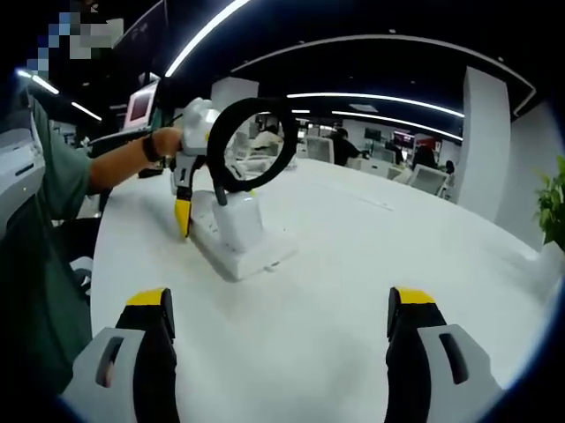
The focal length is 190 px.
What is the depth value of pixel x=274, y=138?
126.6 inches
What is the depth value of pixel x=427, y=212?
18.0 inches
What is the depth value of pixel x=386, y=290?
7.1 inches
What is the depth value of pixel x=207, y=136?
9.2 inches
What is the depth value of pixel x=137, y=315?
2.4 inches
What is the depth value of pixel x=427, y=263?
8.8 inches
